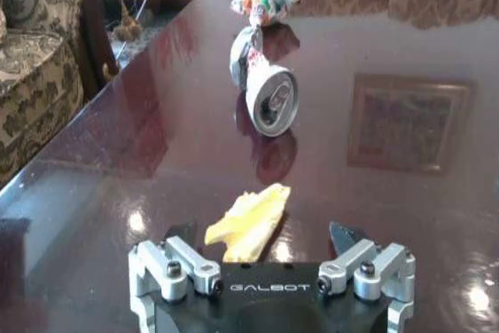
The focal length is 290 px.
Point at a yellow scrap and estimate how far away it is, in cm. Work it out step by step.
Position in the image: (249, 221)
Endpoints: (224, 251), (288, 186)
Span in pixels = √((288 - 224)² + (251 - 186)²) = 91 px
Real span ≈ 6.9 cm
Distance = focal length × real span / span in pixels = 290 × 6.9 / 91 = 22.0 cm
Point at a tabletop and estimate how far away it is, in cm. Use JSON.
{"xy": [401, 34], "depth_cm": 44.5}
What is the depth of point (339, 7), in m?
0.543
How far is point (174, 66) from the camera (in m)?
0.426
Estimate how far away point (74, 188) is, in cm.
27.1
